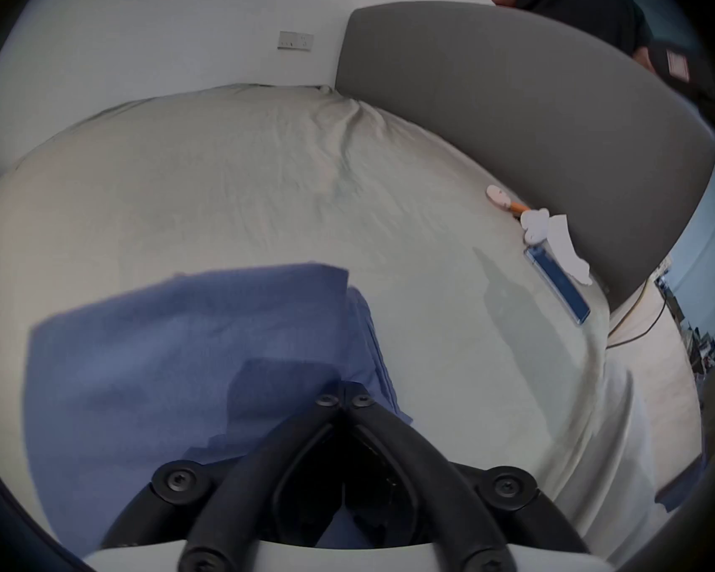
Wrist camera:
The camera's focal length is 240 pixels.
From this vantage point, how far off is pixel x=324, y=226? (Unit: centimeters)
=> About 22.8 centimeters
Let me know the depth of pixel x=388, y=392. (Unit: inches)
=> About 5.5 inches
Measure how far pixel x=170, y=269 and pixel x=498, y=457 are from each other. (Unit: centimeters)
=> About 29.0 centimeters
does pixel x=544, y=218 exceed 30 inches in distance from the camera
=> No
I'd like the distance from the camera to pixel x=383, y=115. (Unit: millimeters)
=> About 690 millimeters
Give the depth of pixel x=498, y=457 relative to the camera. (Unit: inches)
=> About 5.0 inches
